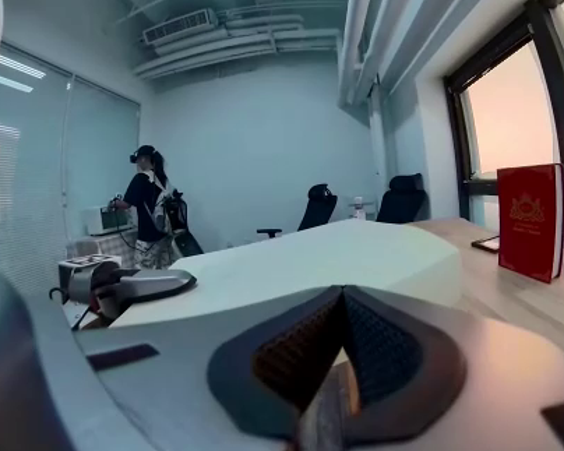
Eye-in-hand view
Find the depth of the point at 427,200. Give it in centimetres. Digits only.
129.4

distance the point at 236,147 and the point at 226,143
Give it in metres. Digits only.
0.152

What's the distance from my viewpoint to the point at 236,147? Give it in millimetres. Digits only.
2637

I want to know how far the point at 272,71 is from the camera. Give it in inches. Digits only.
93.0

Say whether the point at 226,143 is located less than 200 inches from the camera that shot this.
Yep

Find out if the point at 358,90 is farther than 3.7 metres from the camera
Nope

